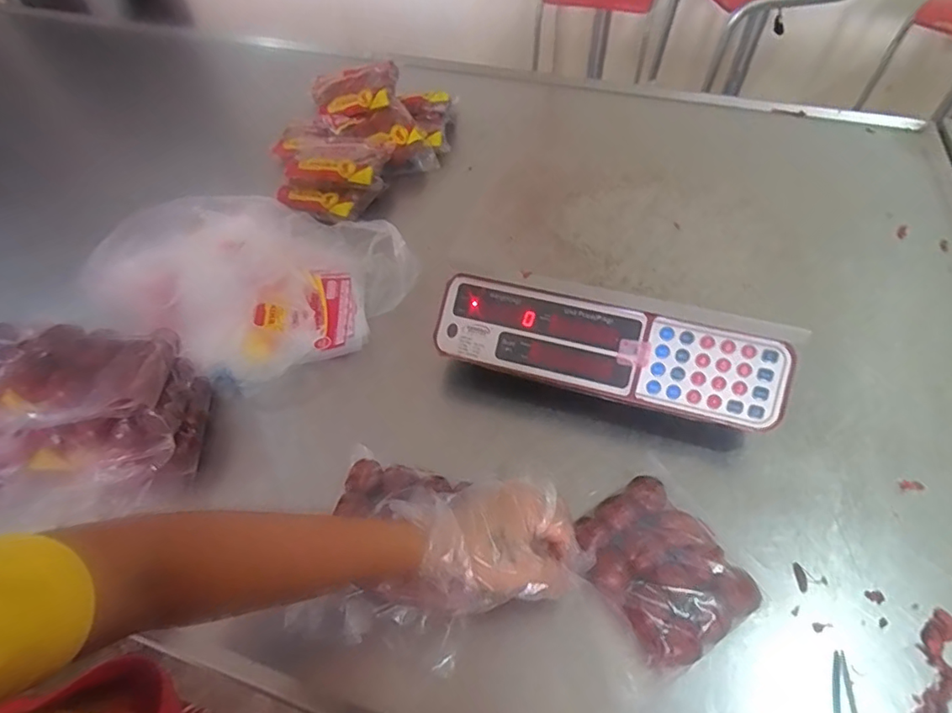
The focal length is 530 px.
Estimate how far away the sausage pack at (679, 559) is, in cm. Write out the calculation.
Endpoints: (603, 499), (715, 645)
Actual size ≈ 15.5 cm
Apparent size = √((715 - 603)² + (645 - 499)²) = 184 px
Distance from the camera = focal length × actual size / apparent size = 530 × 15.5 / 184 = 44.6 cm
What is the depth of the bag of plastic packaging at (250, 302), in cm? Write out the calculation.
Endpoints: (97, 245), (398, 304)
Actual size ≈ 37.7 cm
Apparent size = √((398 - 97)² + (304 - 245)²) = 307 px
Distance from the camera = focal length × actual size / apparent size = 530 × 37.7 / 307 = 65.1 cm
